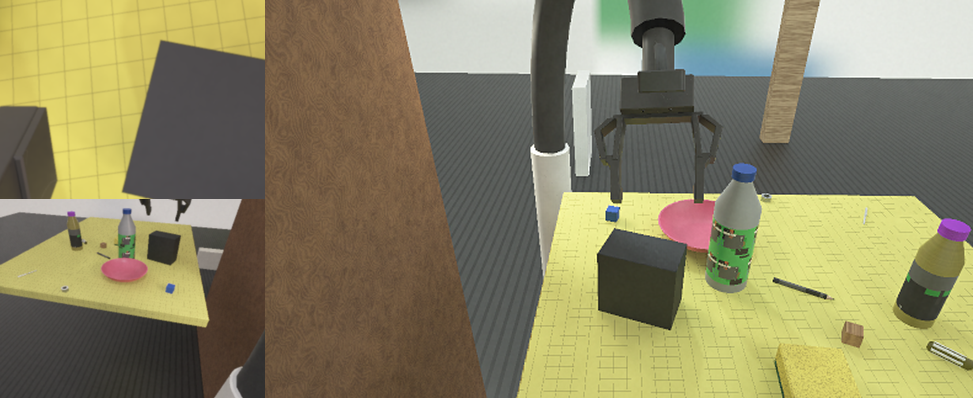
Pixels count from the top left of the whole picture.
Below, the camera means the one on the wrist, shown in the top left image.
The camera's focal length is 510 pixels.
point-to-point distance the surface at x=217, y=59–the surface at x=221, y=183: 4.8 cm.
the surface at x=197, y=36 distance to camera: 30.6 cm.
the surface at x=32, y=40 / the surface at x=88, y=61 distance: 4.0 cm.
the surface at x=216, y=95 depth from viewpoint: 19.5 cm.
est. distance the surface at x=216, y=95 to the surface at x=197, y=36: 11.7 cm.
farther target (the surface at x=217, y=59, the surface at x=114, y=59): The surface at x=114, y=59.
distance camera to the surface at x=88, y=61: 31.7 cm.
